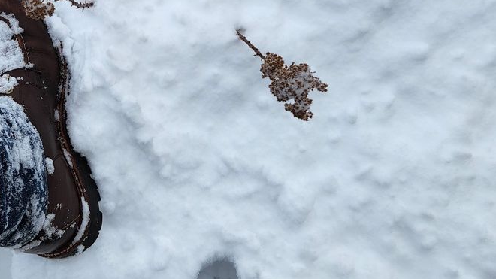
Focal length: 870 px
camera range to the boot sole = 38.2 inches
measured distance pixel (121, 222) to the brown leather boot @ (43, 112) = 6.0 inches
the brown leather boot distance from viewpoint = 38.6 inches
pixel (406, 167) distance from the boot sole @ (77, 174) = 14.3 inches
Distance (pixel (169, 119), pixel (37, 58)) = 6.6 inches
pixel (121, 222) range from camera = 39.2 inches
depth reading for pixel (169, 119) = 38.4 inches
